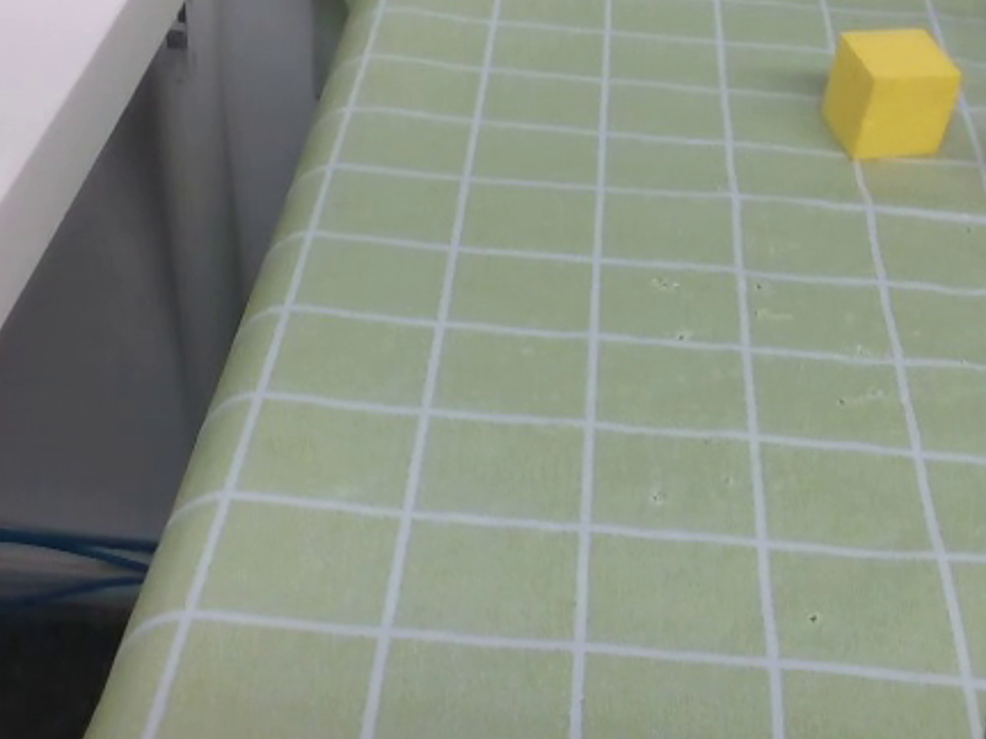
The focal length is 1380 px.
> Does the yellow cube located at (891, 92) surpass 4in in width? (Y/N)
N
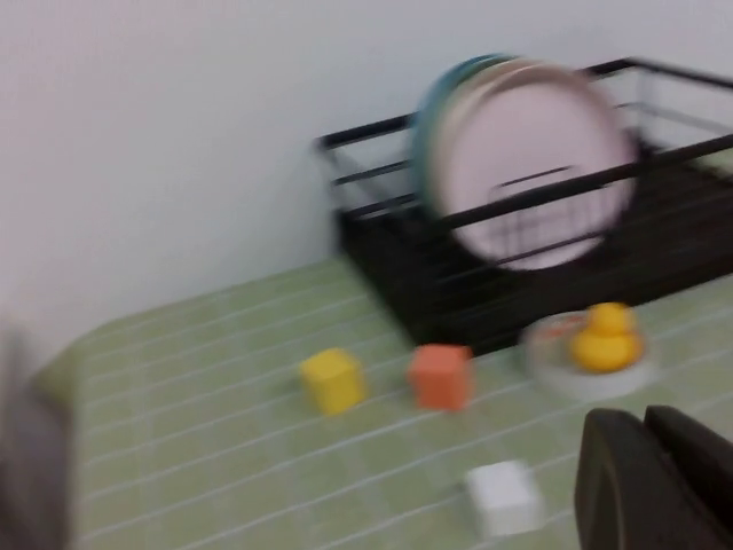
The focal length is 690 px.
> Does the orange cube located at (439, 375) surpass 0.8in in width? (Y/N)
Y
